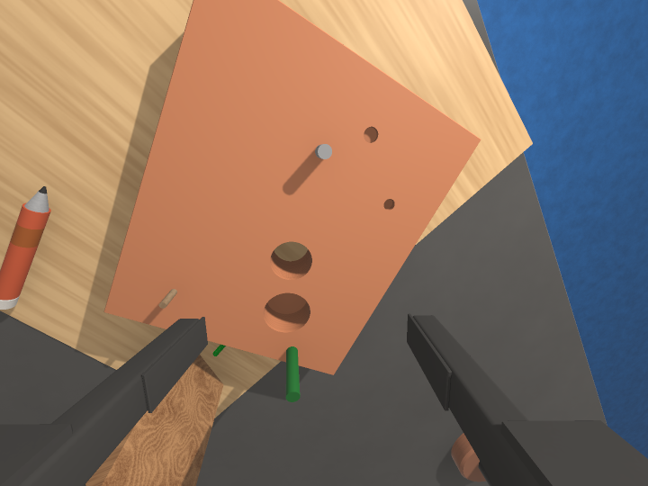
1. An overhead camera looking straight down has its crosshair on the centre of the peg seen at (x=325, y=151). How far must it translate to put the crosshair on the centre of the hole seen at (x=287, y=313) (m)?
0.12 m
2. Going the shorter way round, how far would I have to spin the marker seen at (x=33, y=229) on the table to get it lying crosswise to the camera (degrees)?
57°
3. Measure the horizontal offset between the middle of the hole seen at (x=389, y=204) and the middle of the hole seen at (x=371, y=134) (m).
0.05 m
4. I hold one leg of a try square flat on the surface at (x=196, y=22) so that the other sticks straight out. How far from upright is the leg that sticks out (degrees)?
0°
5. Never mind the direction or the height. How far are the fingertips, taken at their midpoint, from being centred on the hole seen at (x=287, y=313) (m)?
0.05 m
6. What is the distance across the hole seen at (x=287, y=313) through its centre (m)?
0.04 m
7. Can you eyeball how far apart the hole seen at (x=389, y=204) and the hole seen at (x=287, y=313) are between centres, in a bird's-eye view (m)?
0.11 m
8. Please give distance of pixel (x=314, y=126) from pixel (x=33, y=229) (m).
0.20 m
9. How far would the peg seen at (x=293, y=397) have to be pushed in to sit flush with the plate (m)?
0.04 m
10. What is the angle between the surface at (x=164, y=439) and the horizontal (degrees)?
90°
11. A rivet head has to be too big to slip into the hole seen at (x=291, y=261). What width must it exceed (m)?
0.03 m
